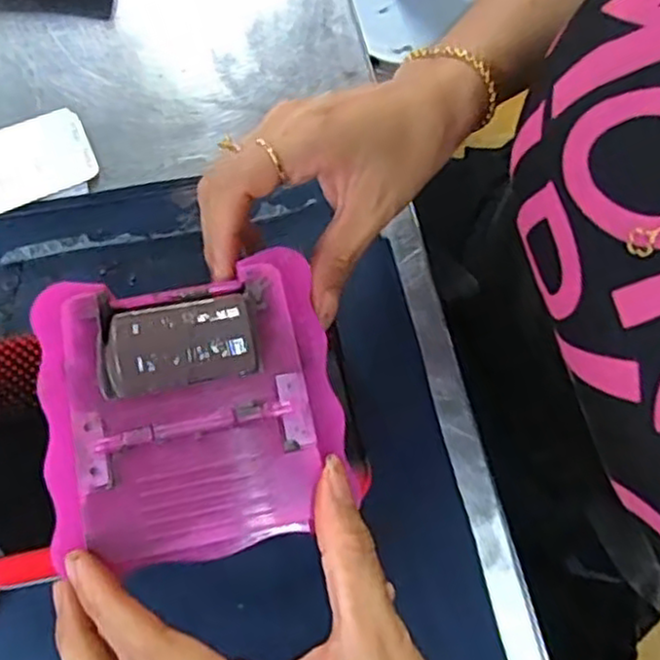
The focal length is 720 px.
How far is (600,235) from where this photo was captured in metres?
0.250

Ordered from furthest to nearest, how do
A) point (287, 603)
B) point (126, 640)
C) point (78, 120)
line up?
point (78, 120) → point (287, 603) → point (126, 640)

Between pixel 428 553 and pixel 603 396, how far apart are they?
147mm

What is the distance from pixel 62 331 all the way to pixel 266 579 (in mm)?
114

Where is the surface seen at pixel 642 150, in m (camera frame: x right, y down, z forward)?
(0.101, -0.059, 0.233)

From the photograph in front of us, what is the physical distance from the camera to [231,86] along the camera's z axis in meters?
0.445

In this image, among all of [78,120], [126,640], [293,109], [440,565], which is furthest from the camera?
[78,120]

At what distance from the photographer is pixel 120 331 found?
26.6cm

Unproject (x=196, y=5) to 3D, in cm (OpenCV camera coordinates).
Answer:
(-13.2, -32.1, 66.8)

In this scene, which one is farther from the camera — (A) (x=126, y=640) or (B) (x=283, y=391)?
(B) (x=283, y=391)

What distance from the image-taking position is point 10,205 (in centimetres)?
39.9

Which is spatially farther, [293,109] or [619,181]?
[293,109]

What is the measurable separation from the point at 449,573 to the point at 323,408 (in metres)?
0.150

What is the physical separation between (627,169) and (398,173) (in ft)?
0.308

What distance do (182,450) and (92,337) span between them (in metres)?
0.053

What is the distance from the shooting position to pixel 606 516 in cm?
43.7

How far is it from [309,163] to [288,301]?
0.057 meters

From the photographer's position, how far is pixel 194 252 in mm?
412

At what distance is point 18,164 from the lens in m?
0.405

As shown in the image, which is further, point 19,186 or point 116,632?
point 19,186

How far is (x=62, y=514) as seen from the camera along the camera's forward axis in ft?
0.823

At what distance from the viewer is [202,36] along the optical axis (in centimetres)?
69.3

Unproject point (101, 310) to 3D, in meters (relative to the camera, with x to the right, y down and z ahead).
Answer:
(-0.087, -0.008, 0.267)
